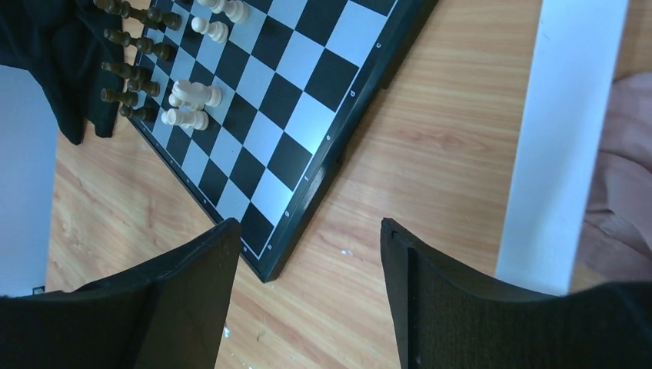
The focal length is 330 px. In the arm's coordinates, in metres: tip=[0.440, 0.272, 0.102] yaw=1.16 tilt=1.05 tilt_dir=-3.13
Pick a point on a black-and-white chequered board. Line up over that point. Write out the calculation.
Black-and-white chequered board: at (297, 69)
Where the gripper would land: (371, 219)
Offset right in the picture ≈ -0.053 m
Offset up in the picture ≈ 0.101 m
Picture right, in the arm's axes = (cos(yaw), sin(yaw)) = (cos(1.16), sin(1.16)) = (0.399, 0.917)
Picture up, in the arm's axes = (-sin(yaw), cos(yaw)) = (-0.917, 0.399)
Move = offset right · picture right + offset up · picture up = -0.053 · (0.399, 0.917) + 0.101 · (-0.917, 0.399) = (-0.114, -0.008) m
Target = tip + move = (0.440, 0.272) + (-0.114, -0.008) = (0.326, 0.264) m
Length of the move = √((-0.114)² + (-0.008)²) = 0.114 m
Lined up to begin with (within 0.02 m)? 0.114 ≥ 0.02, so no
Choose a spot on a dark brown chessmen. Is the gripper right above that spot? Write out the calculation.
Dark brown chessmen: at (128, 98)
Where the gripper would land: (371, 219)
Offset right in the picture ≈ -0.282 m
Offset up in the picture ≈ 0.121 m
Picture right, in the arm's axes = (cos(yaw), sin(yaw)) = (cos(1.16), sin(1.16)) = (0.399, 0.917)
Picture up, in the arm's axes = (-sin(yaw), cos(yaw)) = (-0.917, 0.399)
Move = offset right · picture right + offset up · picture up = -0.282 · (0.399, 0.917) + 0.121 · (-0.917, 0.399) = (-0.223, -0.210) m
Target = tip + move = (0.440, 0.272) + (-0.223, -0.210) = (0.217, 0.062) m
Length of the move = √((-0.223)² + (-0.210)²) = 0.306 m
Lined up (within 0.02 m)? 0.306 ≥ 0.02, so no
